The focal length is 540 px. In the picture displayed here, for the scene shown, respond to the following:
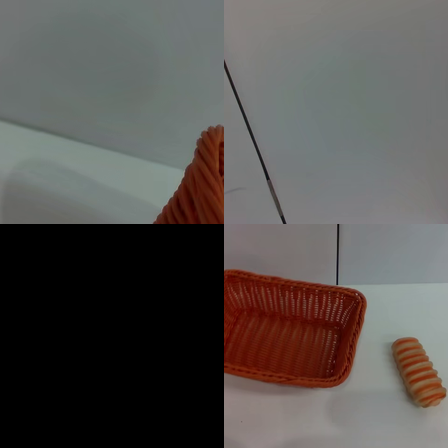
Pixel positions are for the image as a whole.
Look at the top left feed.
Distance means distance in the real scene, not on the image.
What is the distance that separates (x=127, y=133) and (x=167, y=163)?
0.223 feet

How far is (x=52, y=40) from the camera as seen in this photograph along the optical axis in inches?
12.15

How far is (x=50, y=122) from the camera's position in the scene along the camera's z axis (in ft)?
1.251

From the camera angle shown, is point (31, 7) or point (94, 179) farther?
point (94, 179)

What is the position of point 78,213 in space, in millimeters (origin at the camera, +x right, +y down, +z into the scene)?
(-22, 69, 364)

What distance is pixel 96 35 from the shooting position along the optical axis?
1.025 ft

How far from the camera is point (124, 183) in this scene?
0.413 meters

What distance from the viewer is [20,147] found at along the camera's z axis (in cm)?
36.3

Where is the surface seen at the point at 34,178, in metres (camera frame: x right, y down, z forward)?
(-0.051, 0.044, 0.356)

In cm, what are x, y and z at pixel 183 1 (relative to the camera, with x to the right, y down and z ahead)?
(4.0, -6.2, 30.3)

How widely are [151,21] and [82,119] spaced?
0.103 meters

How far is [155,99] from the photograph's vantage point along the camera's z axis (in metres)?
0.381

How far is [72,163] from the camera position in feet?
1.275

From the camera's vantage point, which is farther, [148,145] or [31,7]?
[148,145]

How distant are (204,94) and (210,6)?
0.300 feet

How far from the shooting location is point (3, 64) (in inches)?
12.50

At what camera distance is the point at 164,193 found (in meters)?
0.440

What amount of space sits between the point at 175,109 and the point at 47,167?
4.06 inches

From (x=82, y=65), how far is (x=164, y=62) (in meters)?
0.054

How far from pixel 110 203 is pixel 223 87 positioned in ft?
0.381
